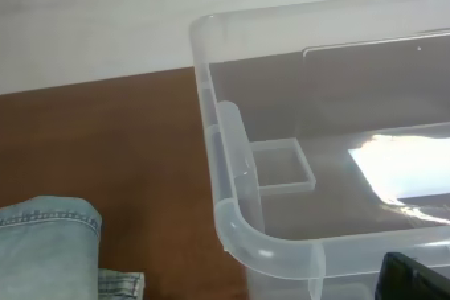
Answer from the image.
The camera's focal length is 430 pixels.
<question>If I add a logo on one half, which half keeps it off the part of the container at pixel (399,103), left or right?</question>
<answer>left</answer>
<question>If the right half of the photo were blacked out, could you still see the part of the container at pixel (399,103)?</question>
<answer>no</answer>
